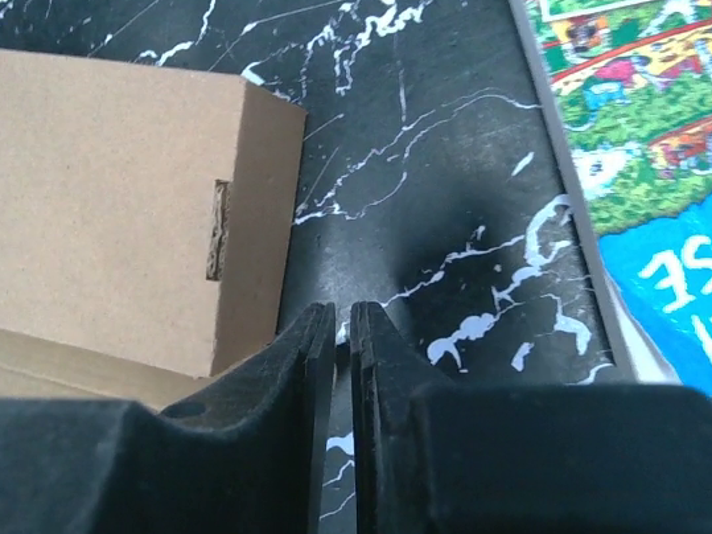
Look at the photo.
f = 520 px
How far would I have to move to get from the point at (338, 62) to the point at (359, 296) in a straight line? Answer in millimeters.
approx. 88 mm

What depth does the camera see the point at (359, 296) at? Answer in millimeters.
approx. 201 mm

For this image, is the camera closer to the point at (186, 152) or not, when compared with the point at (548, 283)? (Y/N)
Y

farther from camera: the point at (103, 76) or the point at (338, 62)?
the point at (338, 62)

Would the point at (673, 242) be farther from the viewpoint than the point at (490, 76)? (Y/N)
N

